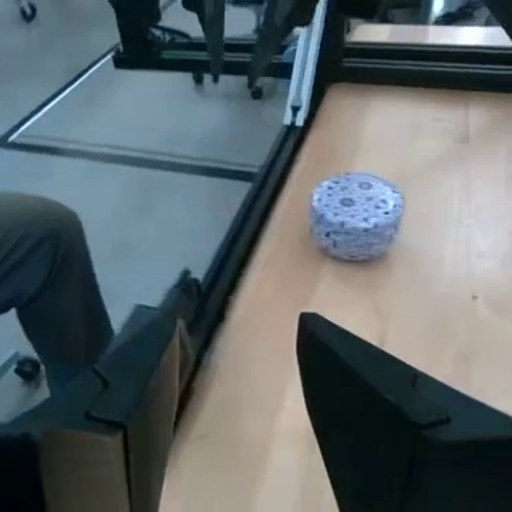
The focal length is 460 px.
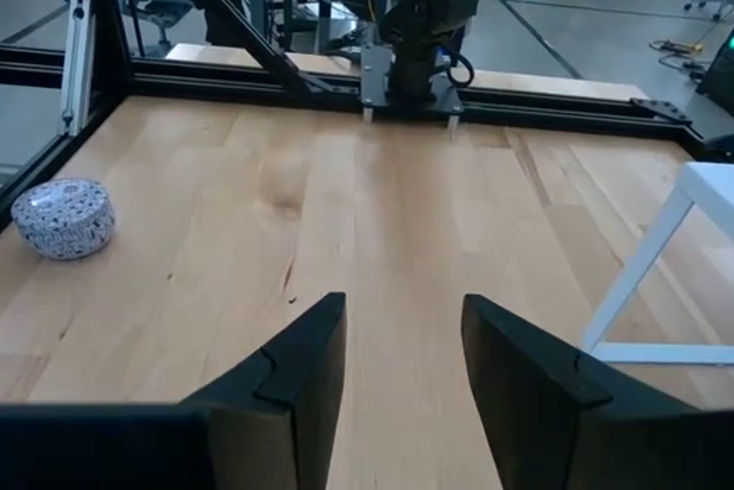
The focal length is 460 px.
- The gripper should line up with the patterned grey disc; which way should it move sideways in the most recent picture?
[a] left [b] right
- [a]
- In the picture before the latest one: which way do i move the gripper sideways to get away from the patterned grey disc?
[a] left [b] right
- [a]
